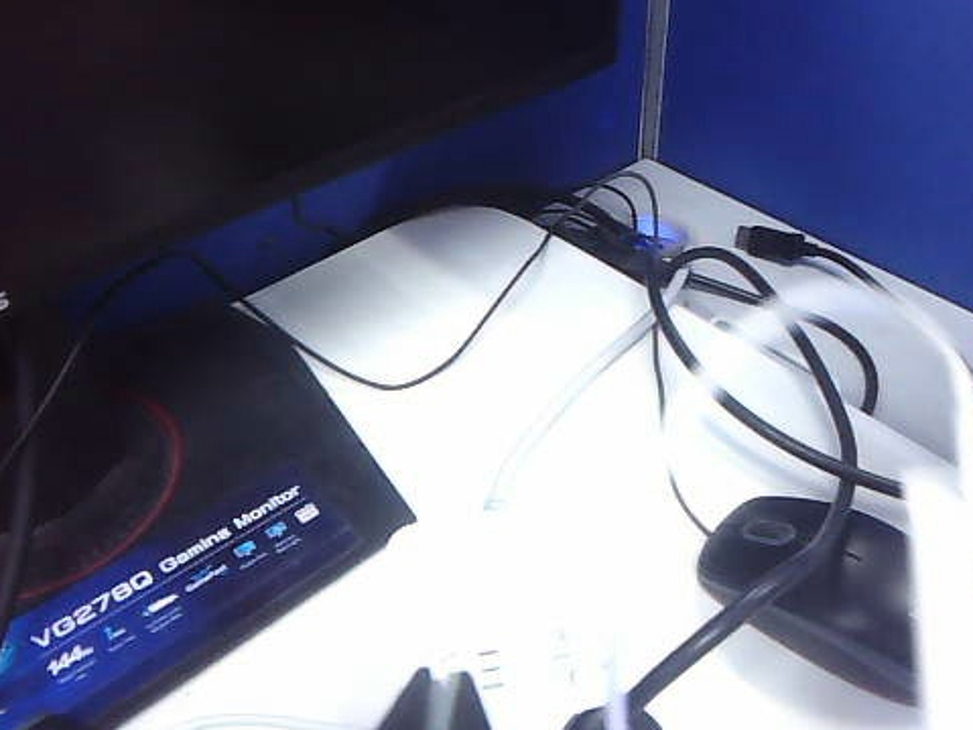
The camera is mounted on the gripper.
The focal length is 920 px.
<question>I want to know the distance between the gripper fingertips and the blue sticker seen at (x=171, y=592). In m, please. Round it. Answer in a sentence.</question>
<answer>Measured from the fingertips, the blue sticker seen at (x=171, y=592) is 0.30 m away.</answer>
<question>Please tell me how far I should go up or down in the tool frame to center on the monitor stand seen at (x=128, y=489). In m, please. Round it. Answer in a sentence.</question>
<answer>The up/down move of the end effector in its own frame that lines it up with the monitor stand seen at (x=128, y=489) is 0.18 m down.</answer>
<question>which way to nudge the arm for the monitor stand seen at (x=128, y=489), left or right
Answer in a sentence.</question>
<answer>Horizontally, the monitor stand seen at (x=128, y=489) is offset from the gripper to the left.</answer>
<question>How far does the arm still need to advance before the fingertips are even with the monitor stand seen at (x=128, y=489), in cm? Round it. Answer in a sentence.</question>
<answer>Measured along the approach axis, the fingertips are short of the monitor stand seen at (x=128, y=489) by 24 cm.</answer>
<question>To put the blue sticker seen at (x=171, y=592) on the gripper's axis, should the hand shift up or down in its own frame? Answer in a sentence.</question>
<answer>In the gripper's own frame, the vertical direction toward the blue sticker seen at (x=171, y=592) is down.</answer>
